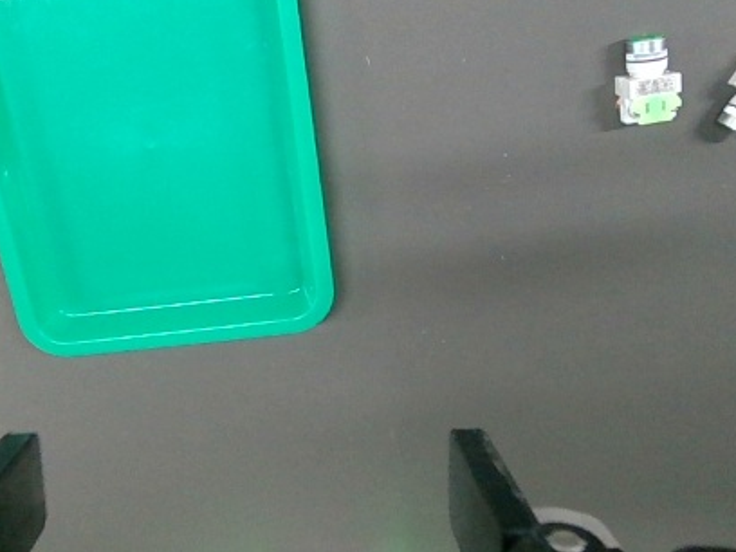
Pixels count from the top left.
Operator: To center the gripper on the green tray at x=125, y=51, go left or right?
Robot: Left.
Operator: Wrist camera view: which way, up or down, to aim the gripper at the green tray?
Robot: Up.
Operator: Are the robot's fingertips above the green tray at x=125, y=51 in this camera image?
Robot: No.
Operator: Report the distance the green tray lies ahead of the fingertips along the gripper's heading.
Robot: ~15.3 inches.
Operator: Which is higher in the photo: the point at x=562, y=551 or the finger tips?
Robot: The finger tips.
